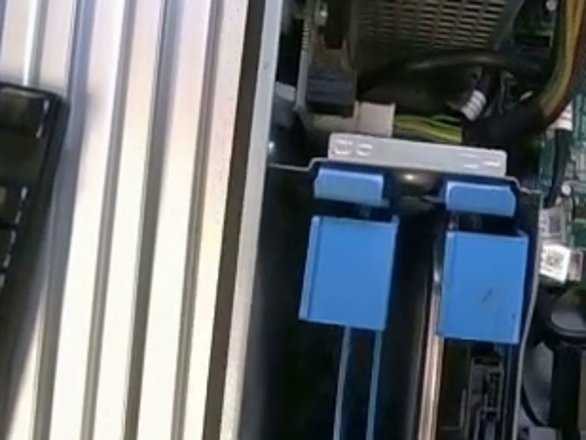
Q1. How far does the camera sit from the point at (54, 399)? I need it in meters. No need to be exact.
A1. 0.35m

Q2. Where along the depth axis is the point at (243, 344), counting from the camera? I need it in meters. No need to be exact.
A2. 0.17m

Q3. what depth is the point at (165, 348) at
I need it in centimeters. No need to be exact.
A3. 35cm

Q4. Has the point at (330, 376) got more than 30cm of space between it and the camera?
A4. no

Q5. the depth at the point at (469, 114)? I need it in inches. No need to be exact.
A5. 12in

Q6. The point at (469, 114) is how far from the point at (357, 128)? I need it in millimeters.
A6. 103mm

